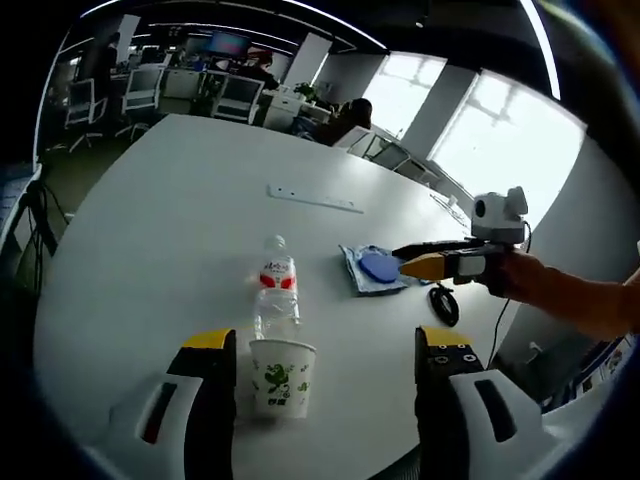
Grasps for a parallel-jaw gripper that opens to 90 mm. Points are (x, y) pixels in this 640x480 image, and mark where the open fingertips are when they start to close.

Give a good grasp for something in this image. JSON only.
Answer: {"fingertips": [[426, 286], [446, 301]]}

